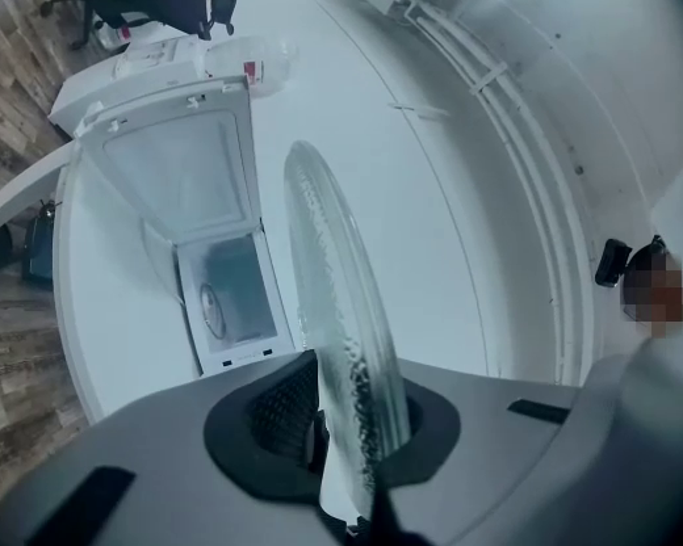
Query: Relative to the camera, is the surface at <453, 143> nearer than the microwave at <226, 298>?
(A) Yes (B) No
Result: B
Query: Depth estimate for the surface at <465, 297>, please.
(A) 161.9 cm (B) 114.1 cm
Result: B
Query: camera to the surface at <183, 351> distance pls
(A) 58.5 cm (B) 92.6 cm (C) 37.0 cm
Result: C
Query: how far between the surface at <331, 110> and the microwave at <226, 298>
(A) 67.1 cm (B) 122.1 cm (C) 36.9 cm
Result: B
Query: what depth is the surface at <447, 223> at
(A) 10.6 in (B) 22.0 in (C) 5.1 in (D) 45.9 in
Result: D
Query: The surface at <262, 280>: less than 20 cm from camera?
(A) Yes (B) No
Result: B
